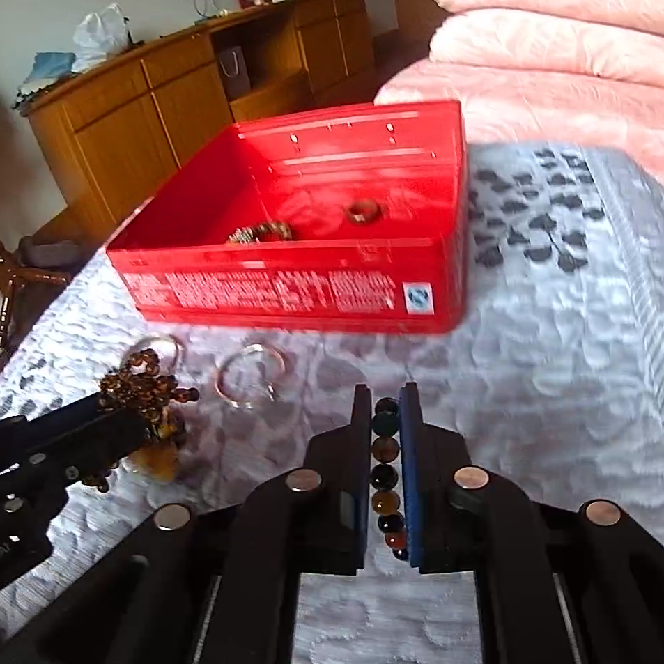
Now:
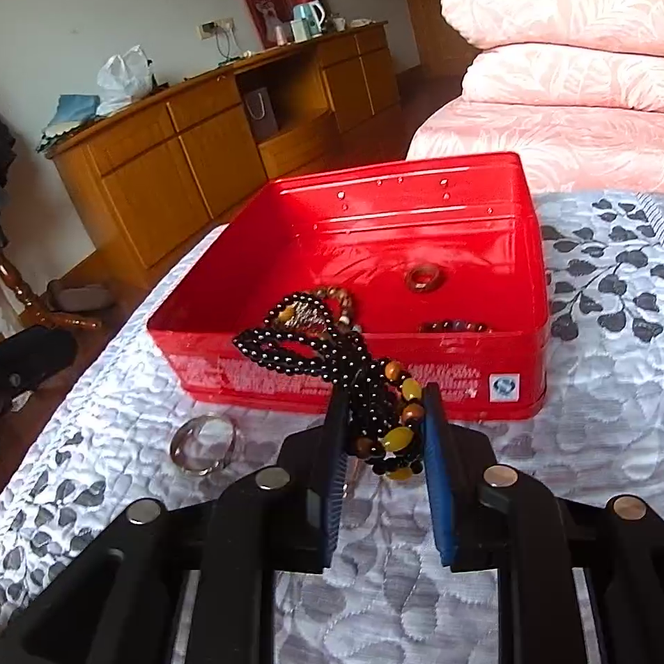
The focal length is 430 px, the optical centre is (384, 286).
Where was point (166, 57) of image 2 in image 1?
[142, 15]
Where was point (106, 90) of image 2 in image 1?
[82, 48]
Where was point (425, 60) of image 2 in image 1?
[403, 24]
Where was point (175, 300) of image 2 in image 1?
[133, 228]
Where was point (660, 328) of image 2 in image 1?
[585, 262]
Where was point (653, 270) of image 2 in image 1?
[586, 213]
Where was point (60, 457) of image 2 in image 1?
[24, 381]
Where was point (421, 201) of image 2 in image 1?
[368, 145]
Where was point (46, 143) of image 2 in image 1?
[21, 101]
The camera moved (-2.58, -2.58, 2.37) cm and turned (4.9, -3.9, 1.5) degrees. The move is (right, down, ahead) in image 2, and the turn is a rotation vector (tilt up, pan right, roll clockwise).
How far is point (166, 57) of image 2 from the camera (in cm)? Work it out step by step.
Match in image 1: (142, 15)
Lens distortion: too large to triangulate
Estimated depth ≈ 179.3 cm
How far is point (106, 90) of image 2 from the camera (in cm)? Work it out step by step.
Match in image 1: (82, 48)
Lens distortion: too large to triangulate
Estimated depth ≈ 133.1 cm
